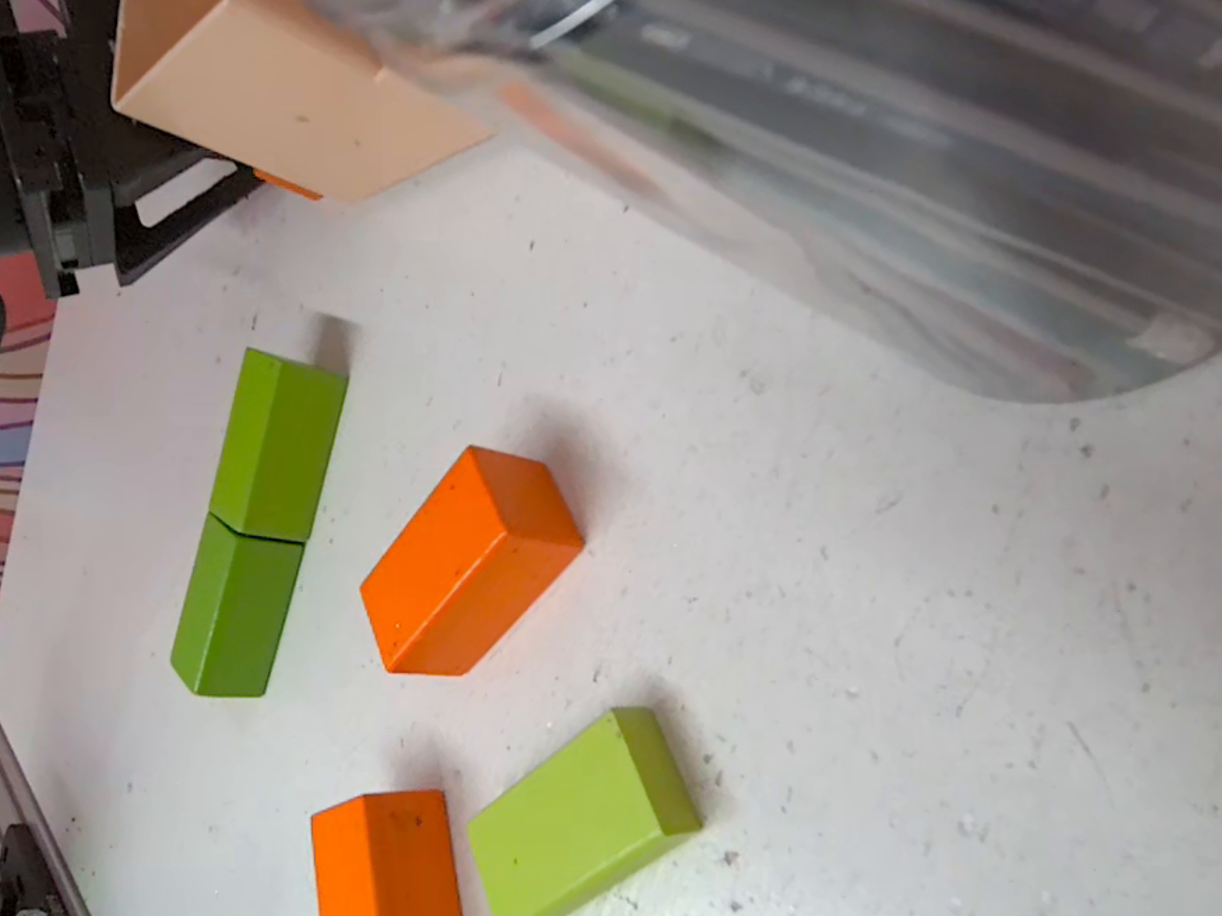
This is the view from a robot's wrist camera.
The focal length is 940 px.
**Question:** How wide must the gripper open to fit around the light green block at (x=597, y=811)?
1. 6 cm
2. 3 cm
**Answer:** 2

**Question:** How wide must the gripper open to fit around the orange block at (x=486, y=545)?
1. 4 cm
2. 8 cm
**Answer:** 1

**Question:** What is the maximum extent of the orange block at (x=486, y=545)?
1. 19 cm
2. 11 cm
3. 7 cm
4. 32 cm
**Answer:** 3

